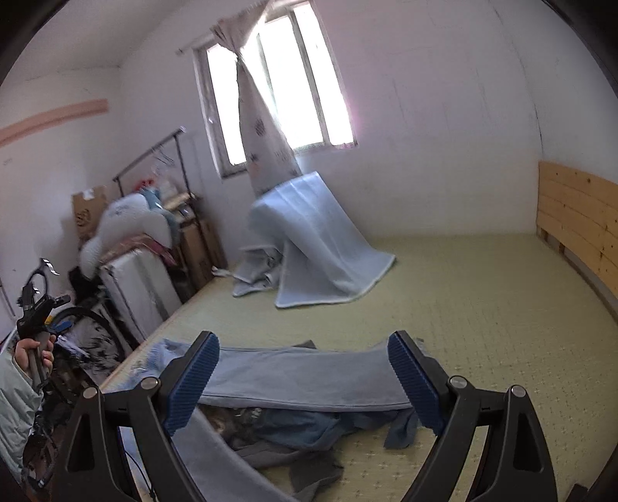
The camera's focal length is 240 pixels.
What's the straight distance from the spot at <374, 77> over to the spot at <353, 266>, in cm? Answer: about 100.6 cm
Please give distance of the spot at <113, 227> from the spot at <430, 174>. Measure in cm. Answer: about 182.6 cm
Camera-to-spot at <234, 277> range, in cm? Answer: about 124.7 cm
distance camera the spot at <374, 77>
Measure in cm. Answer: about 90.6 cm
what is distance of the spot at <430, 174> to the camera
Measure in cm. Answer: about 104.4 cm
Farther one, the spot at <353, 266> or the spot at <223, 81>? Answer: the spot at <223, 81>
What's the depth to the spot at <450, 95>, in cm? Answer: about 79.3 cm
